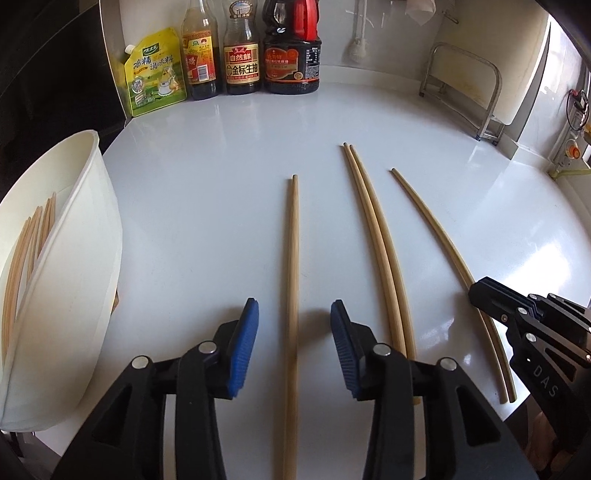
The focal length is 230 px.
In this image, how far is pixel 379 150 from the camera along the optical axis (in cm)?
23.5

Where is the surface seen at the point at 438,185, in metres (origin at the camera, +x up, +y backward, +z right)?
(0.059, -0.205, 0.151)

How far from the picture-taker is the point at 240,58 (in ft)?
0.940

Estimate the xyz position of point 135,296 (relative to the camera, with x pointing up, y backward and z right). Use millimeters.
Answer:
(-38, -127, -112)

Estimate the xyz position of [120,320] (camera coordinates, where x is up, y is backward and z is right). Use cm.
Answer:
(-5.4, -11.6, -12.0)

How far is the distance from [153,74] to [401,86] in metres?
0.545

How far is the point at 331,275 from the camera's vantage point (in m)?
0.142

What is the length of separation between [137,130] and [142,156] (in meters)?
0.119

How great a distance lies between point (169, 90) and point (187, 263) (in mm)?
395

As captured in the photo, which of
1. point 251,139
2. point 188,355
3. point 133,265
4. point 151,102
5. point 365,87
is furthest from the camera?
point 365,87

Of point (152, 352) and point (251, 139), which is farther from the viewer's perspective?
point (251, 139)

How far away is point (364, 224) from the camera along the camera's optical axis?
0.552 ft

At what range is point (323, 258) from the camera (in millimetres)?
149

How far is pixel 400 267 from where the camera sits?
14.7 centimetres

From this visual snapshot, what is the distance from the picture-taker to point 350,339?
0.081 m

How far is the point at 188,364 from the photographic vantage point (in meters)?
0.063

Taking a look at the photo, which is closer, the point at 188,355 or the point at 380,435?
the point at 380,435

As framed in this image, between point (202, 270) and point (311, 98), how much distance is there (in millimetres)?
328

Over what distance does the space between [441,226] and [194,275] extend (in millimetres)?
195

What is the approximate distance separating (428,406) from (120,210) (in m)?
0.266

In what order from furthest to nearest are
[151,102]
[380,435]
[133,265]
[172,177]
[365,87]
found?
1. [365,87]
2. [151,102]
3. [172,177]
4. [133,265]
5. [380,435]

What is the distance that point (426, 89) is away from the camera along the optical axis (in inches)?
16.18

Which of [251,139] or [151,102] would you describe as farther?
[151,102]
